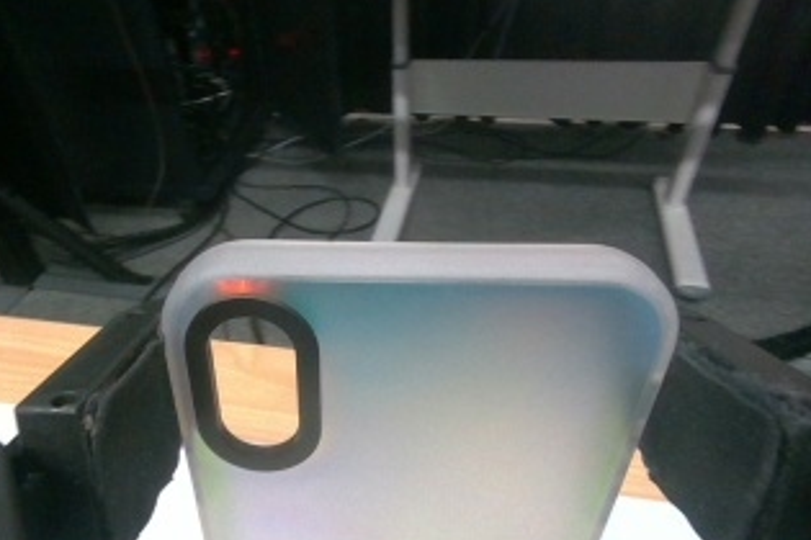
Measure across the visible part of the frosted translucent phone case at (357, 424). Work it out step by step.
Actual span ≈ 6.6 cm
Endpoints: (181, 424), (644, 424)
Span in the image = 644 − 181 = 463 px
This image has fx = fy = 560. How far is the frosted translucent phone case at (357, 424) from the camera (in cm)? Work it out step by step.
Depth = focal length × actual span / span in the image = 560 × 6.6 / 463 = 8.0 cm
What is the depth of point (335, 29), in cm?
141.0
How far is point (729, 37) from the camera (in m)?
1.187
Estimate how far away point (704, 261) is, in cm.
138.2
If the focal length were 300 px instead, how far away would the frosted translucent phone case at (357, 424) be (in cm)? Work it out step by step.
Depth = focal length × actual span / span in the image = 300 × 6.6 / 463 = 4.3 cm
